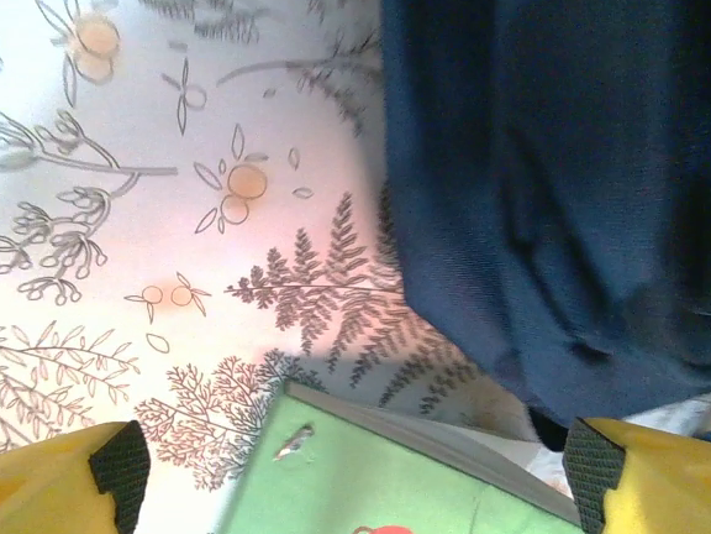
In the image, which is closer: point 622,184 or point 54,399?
point 622,184

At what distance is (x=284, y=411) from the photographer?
165 millimetres

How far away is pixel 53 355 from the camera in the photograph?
147 millimetres

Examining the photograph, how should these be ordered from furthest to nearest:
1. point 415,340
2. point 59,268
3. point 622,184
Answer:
point 415,340 → point 59,268 → point 622,184

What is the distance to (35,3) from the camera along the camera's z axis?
0.414 feet

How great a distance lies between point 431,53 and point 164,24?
0.262 ft

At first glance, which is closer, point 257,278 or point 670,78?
point 670,78

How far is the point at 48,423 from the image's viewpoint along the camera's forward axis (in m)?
0.150

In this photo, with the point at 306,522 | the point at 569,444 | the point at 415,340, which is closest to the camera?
the point at 569,444

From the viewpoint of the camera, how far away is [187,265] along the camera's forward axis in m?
0.157

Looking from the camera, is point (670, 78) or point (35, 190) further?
point (35, 190)

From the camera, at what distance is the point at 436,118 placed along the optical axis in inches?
5.83

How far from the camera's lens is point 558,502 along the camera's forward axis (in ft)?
0.519

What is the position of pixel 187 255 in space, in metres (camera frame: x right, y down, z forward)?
(-0.055, -0.004, 0.156)

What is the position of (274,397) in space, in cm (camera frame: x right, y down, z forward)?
(-3.0, 4.9, 18.0)

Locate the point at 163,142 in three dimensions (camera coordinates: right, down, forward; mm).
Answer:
(-59, -38, 146)

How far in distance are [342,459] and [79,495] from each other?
0.102 meters

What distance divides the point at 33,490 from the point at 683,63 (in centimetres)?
14.7

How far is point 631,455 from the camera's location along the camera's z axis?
0.243 feet

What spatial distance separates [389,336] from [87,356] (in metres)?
0.109

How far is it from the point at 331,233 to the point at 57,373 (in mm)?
100

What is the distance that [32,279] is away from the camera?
0.460 ft

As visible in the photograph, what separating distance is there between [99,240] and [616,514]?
146mm
